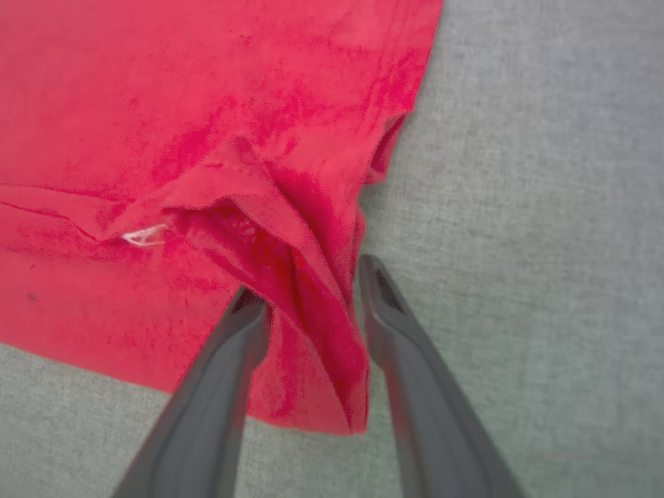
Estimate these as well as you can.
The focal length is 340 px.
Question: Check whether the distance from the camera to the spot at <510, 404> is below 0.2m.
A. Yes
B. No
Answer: A. Yes

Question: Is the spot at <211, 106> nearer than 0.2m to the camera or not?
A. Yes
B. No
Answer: A. Yes

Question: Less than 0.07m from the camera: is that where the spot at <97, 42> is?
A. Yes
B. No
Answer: B. No

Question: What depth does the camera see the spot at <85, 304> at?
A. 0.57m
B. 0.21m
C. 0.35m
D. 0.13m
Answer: D. 0.13m

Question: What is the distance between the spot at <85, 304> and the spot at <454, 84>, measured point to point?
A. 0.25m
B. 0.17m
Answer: B. 0.17m

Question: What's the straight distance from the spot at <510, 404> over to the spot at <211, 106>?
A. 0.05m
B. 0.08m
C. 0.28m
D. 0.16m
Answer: D. 0.16m

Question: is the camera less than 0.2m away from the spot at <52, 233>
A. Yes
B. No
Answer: A. Yes

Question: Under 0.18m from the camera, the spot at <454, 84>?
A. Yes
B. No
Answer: A. Yes

